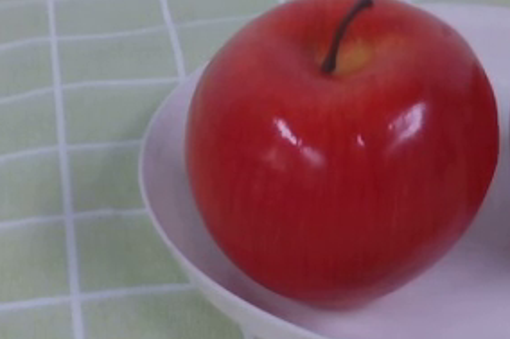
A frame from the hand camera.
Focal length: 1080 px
Can you estimate how wide the apple at pixel (343, 131) actually is? [millimeters] Answer in JSON.

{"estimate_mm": 80}

Find the distance between the apple at pixel (343, 131) and the camera. [millimeters] Answer in JSON.

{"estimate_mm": 261}

